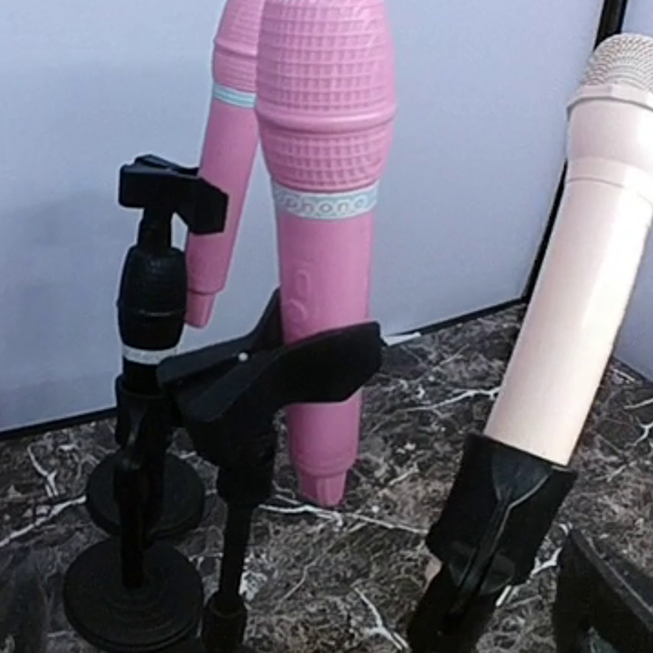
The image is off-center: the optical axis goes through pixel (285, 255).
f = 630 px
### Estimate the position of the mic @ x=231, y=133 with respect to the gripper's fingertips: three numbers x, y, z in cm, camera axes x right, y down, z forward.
(-3.5, -12.6, 27.0)

